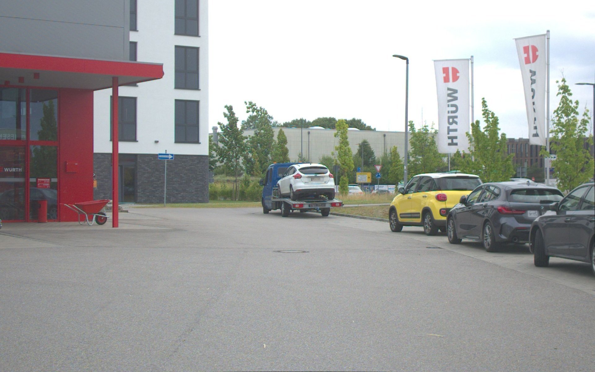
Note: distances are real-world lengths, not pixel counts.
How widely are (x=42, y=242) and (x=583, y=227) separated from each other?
11484 millimetres

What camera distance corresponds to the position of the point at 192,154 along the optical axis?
63.1 meters

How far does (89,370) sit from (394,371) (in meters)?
2.34

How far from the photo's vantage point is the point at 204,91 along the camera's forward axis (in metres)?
63.7

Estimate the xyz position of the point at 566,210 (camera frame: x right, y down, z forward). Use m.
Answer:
(4.44, 0.46, 17.42)

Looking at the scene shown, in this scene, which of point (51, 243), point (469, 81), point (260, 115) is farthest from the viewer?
point (260, 115)

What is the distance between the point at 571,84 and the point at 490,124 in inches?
234

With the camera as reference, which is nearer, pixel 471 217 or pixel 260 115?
pixel 471 217

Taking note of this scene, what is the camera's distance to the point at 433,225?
28041mm

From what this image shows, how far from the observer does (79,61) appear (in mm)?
27123

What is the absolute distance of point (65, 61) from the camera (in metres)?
26.9

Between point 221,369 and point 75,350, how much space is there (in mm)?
1511

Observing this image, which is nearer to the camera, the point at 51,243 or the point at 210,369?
the point at 210,369

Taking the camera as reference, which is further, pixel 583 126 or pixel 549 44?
pixel 549 44

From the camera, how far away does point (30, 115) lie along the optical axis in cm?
3513

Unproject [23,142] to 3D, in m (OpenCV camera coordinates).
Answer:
(-7.98, -1.15, 31.12)

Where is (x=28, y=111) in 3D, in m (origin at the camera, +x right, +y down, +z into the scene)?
(-8.83, -2.32, 35.13)

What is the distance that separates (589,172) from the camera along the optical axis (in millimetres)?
33746

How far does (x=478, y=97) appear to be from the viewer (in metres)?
44.3

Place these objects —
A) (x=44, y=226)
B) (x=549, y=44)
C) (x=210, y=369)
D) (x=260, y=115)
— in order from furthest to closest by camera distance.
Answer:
(x=260, y=115), (x=549, y=44), (x=44, y=226), (x=210, y=369)

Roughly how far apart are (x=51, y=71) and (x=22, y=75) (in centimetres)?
126

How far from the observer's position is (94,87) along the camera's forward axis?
106 feet

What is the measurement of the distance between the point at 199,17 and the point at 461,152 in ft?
80.6
